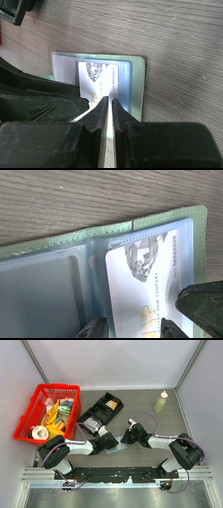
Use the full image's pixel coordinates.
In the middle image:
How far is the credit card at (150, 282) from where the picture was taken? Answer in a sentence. The credit card at (150, 282) lies at roughly 6 inches from the camera.
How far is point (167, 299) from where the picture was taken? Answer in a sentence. Point (167, 299) lies at roughly 7 inches from the camera.
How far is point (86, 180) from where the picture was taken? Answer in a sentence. Point (86, 180) lies at roughly 5 inches from the camera.
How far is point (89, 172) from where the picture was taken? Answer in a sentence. Point (89, 172) lies at roughly 5 inches from the camera.
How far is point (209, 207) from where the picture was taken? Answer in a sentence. Point (209, 207) lies at roughly 7 inches from the camera.
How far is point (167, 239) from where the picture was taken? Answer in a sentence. Point (167, 239) lies at roughly 6 inches from the camera.
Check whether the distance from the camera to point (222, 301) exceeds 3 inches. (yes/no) Yes
